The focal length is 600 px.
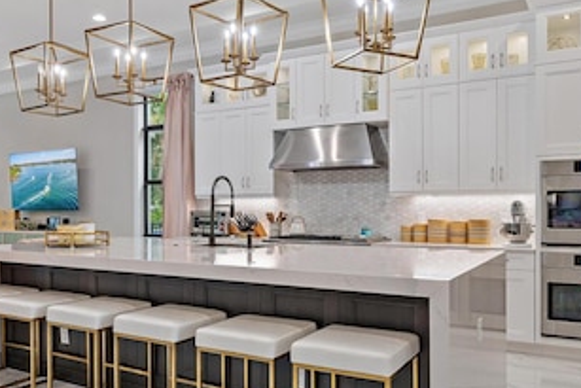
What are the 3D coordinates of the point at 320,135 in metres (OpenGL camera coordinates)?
(0.29, 0.57, -5.96)

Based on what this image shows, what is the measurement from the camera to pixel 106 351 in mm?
3741

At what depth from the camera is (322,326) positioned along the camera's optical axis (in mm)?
2995

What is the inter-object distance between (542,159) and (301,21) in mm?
2870

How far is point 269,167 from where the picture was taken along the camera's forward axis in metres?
6.25

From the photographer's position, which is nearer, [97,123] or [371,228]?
[371,228]

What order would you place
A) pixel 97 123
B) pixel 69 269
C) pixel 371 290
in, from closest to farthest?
1. pixel 371 290
2. pixel 69 269
3. pixel 97 123

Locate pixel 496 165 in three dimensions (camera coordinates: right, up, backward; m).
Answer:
(1.74, 0.24, -5.15)

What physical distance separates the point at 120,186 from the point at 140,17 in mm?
2395

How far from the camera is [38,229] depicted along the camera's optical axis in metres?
8.35

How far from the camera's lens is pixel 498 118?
5.14m

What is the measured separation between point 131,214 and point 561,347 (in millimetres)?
5221

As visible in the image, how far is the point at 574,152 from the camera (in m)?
4.69

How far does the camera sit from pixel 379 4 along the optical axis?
288cm

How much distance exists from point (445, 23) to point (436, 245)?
2.05m

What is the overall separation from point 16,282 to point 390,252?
271cm

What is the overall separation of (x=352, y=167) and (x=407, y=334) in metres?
3.28

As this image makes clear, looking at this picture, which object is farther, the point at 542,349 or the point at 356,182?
the point at 356,182

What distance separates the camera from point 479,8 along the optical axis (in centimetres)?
548

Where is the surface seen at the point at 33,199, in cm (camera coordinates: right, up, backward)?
(-367, -9, -845)

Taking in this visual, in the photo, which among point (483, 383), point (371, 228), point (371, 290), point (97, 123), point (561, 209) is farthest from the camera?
point (97, 123)

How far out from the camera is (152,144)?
25.6ft
